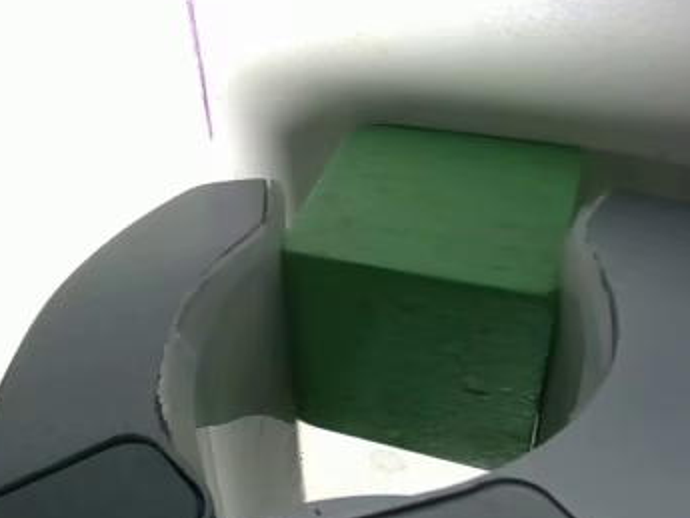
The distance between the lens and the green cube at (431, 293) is 10.6 centimeters.
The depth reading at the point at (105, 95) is 15.9 centimeters.
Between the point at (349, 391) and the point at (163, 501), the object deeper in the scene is the point at (349, 391).
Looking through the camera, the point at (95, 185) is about 17.8 centimeters away.
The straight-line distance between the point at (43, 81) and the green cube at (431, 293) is 10.4 centimeters.
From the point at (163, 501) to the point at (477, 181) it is 7.5 centimeters.
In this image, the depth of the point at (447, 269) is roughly 10.6 centimeters.
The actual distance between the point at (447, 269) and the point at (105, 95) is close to 9.0 centimeters.
